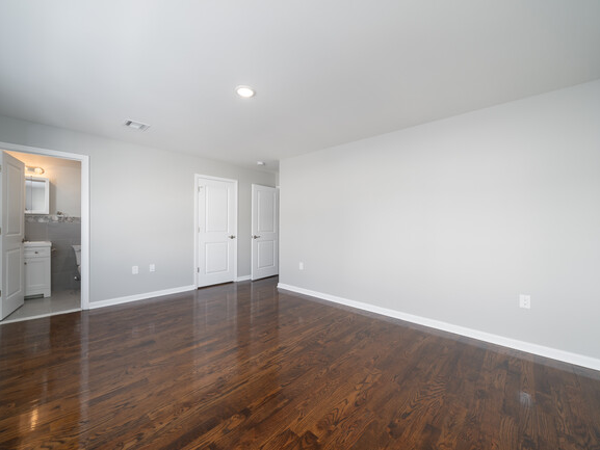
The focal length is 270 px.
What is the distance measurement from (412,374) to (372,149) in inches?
104

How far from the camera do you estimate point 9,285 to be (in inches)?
128

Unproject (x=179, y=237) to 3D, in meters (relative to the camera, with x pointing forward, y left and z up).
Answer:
(4.48, 2.02, -0.21)

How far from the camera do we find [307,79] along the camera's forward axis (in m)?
2.18

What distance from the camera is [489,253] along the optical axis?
261 centimetres

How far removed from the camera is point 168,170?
432 centimetres

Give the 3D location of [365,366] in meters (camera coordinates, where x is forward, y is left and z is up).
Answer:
(2.16, -0.54, -1.15)

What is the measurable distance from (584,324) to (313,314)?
99.5 inches

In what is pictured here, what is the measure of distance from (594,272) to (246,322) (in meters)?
3.25

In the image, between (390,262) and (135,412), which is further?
(390,262)

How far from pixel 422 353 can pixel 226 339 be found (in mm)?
1859

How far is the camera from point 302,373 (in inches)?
80.8

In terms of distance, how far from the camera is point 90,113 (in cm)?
289

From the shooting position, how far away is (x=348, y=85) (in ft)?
7.43

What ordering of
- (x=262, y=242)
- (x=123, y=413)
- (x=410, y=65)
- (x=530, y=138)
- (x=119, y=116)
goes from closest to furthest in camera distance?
(x=123, y=413), (x=410, y=65), (x=530, y=138), (x=119, y=116), (x=262, y=242)

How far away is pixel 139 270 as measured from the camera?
13.2 ft

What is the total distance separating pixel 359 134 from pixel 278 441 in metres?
3.22

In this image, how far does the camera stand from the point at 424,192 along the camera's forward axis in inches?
120

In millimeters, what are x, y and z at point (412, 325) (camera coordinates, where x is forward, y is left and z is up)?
(3020, -1286, -1151)

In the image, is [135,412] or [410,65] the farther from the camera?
[410,65]

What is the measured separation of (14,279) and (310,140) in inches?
165

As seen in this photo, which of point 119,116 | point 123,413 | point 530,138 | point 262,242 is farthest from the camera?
point 262,242

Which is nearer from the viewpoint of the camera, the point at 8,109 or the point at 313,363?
the point at 313,363
